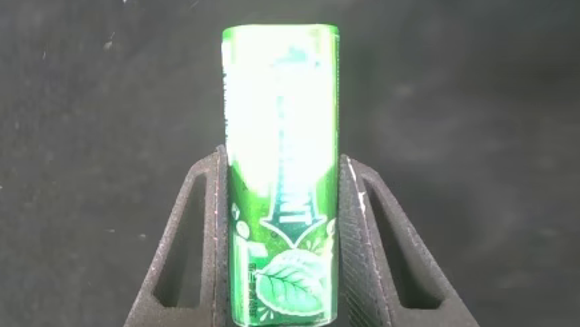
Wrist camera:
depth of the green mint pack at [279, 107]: 0.105 metres
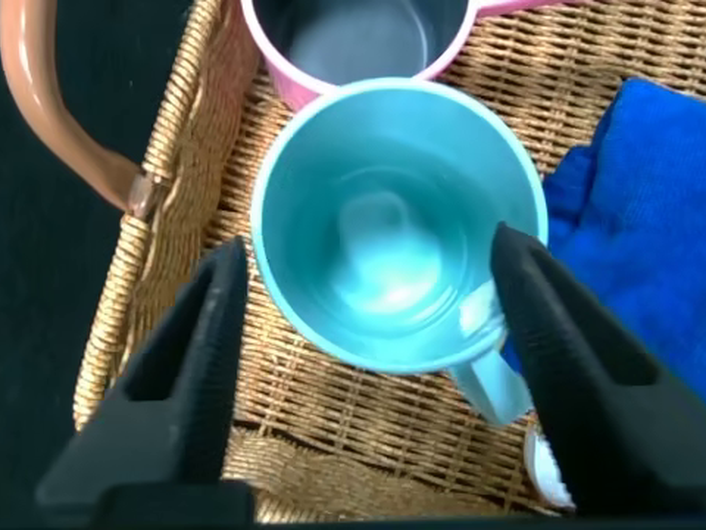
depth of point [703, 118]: 0.162 metres
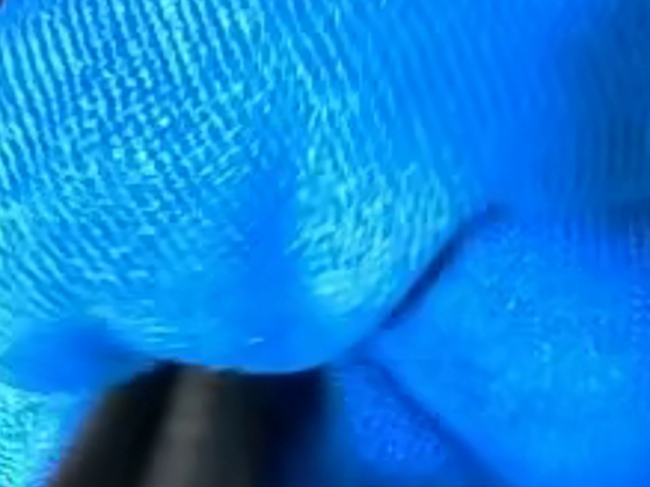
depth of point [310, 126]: 0.077 metres
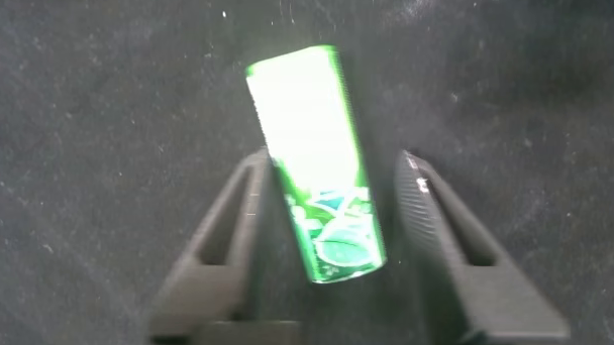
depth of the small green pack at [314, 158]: 0.107 metres
